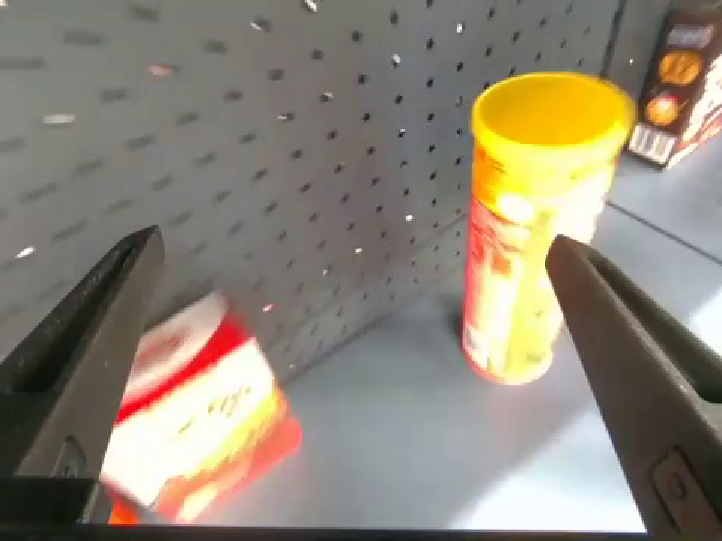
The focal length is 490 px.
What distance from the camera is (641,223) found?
489 millimetres

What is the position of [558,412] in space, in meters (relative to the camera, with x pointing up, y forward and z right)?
(-0.102, 0.366, 0.140)

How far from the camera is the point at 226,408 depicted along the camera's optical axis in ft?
0.96

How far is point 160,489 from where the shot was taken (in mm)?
298

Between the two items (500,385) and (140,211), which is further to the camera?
(500,385)

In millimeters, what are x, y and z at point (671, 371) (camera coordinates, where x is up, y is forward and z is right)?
(-17, 86, 51)

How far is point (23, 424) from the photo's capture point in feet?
0.22

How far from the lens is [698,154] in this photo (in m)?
0.54

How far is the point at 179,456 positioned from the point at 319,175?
0.632 feet

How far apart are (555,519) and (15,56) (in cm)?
37.6

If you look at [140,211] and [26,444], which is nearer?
[26,444]

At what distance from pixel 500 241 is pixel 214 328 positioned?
169mm

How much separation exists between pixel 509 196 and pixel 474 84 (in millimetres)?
121

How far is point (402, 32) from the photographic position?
28.5cm

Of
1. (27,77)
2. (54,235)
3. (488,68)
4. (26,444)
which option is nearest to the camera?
(26,444)

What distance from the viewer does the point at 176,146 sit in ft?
0.79

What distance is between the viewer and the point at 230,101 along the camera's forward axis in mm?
246

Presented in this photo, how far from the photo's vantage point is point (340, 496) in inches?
13.35

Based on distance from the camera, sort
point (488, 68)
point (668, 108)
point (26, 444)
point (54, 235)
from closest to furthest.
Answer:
point (26, 444) < point (54, 235) < point (488, 68) < point (668, 108)

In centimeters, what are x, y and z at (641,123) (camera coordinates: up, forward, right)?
(13.6, 48.3, 25.8)

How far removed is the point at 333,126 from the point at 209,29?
94 millimetres

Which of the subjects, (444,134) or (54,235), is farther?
(444,134)

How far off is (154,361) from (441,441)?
0.21 meters
